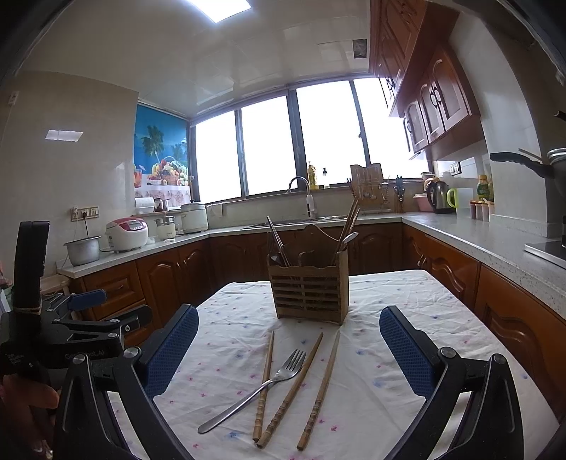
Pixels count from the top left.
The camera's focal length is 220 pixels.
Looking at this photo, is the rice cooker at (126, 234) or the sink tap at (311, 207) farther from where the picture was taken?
the sink tap
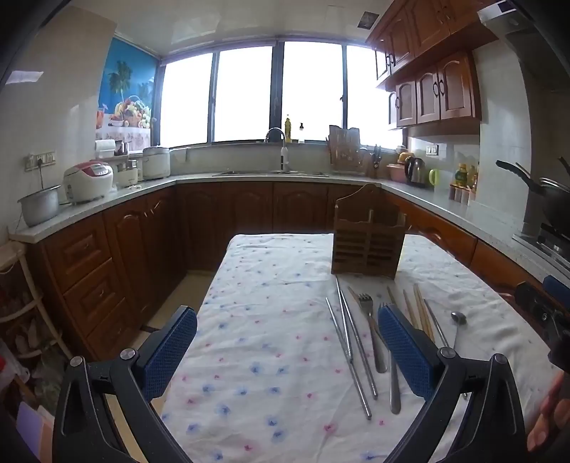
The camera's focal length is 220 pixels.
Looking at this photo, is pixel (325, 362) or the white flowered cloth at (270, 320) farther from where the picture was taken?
the white flowered cloth at (270, 320)
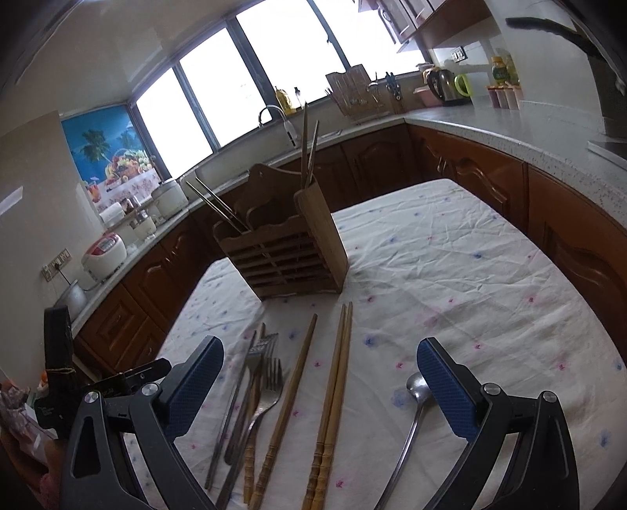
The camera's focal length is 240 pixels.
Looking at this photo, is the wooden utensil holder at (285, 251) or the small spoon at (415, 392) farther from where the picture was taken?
the wooden utensil holder
